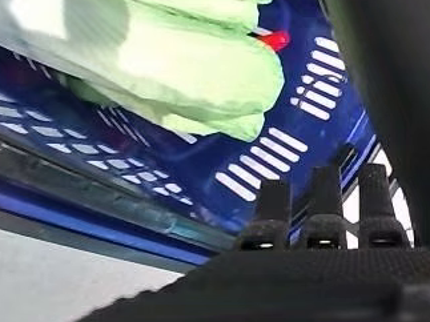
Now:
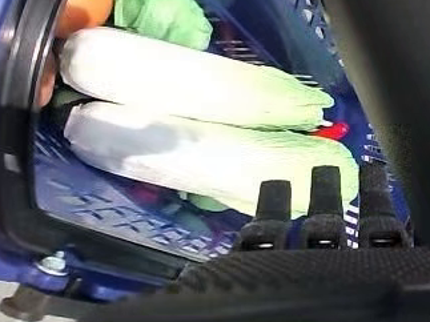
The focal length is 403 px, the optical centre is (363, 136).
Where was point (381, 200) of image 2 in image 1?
on the gripper
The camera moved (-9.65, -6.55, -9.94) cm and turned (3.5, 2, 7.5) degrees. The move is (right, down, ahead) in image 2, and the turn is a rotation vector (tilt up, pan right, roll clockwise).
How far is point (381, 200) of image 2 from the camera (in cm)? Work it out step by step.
Same point in image 1: it moves with the camera, so can't triangulate
Depth by eye ≈ 11.7 cm
